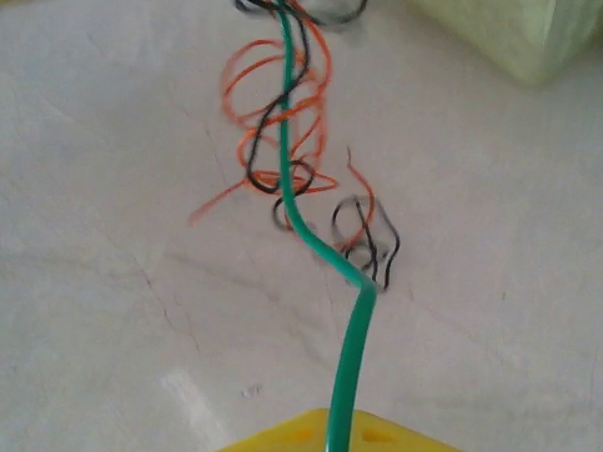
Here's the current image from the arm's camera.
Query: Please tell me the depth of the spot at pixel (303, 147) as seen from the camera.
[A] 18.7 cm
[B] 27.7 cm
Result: [B]
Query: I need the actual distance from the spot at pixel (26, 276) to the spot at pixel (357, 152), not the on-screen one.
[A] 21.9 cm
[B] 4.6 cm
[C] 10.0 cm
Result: [A]
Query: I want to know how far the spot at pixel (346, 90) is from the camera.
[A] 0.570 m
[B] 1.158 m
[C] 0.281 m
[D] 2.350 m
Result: [C]
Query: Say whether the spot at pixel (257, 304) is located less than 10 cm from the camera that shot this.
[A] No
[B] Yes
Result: [A]
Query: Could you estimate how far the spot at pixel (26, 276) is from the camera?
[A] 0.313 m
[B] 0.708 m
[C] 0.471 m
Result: [A]
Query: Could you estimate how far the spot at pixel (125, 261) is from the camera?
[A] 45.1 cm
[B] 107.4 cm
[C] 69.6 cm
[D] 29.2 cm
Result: [D]
